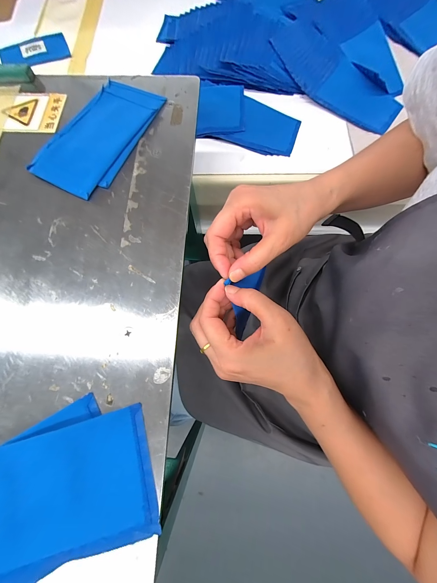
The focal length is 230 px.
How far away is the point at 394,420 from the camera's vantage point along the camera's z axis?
0.560ft

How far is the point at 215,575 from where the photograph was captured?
873 mm

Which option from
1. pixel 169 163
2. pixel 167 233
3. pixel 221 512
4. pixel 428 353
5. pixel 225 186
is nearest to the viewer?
pixel 428 353

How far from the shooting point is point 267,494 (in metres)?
0.960

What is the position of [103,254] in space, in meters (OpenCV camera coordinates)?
(-0.110, -0.036, 0.222)

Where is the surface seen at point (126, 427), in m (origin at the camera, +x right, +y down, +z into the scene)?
(-0.071, 0.104, 0.178)

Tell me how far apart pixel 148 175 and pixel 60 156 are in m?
0.097

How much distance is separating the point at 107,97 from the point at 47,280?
22.9 cm

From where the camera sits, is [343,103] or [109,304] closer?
[109,304]

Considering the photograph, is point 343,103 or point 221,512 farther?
point 221,512

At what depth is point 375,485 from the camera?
0.686 feet

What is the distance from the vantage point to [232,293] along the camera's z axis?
0.206 meters

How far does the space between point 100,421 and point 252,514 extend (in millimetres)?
1110

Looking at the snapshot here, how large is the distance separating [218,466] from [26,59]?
135.8 centimetres

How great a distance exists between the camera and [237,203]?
19.5cm

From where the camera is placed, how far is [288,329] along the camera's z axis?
18.7 centimetres

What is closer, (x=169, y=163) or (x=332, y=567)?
(x=169, y=163)

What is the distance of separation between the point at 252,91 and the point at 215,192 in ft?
0.740

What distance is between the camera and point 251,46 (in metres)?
0.418

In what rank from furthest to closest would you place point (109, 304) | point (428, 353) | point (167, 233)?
point (167, 233), point (109, 304), point (428, 353)

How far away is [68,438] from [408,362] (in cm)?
25.1

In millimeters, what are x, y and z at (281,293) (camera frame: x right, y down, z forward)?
(112, 3, 410)

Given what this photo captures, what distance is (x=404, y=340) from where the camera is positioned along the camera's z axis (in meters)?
0.168
